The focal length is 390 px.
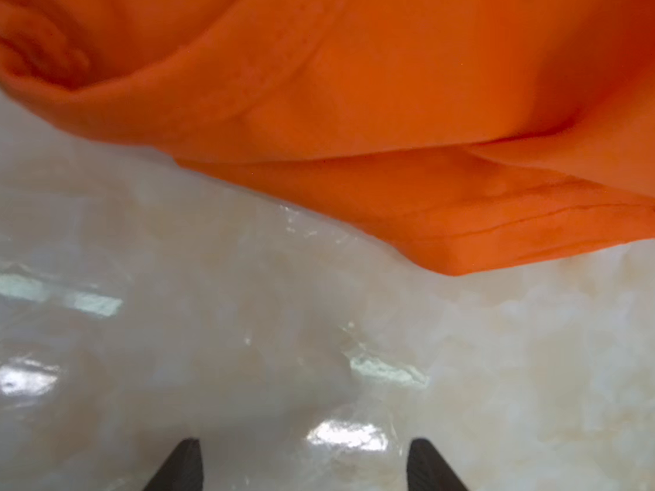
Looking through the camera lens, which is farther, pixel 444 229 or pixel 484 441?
pixel 484 441

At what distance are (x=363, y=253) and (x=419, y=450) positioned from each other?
47mm

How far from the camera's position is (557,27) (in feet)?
0.280

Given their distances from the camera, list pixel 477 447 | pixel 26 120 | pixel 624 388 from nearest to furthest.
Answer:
1. pixel 26 120
2. pixel 477 447
3. pixel 624 388

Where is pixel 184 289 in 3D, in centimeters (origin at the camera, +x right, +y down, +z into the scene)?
(-3.5, 1.0, 9.3)

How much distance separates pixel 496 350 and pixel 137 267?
108 mm

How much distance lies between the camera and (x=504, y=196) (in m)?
0.107

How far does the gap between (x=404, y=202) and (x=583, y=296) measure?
84 mm

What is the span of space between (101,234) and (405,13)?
7.7 cm

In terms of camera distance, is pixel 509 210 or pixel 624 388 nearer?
pixel 509 210

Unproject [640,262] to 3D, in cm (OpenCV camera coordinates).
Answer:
(11.0, 0.6, 14.5)

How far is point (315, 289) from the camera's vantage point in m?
0.105

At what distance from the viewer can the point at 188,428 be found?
0.097 metres

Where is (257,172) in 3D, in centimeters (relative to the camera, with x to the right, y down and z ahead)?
(-1.6, -1.5, 8.7)

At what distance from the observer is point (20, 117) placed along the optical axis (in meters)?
0.078

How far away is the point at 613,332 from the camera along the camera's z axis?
0.476 ft

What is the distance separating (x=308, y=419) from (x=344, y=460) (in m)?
0.017

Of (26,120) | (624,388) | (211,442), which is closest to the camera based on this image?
(26,120)

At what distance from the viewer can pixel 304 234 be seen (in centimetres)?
10.2

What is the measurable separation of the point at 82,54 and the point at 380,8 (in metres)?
0.053

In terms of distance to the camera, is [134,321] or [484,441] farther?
[484,441]

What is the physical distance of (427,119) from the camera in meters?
0.085

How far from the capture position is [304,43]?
0.069 meters
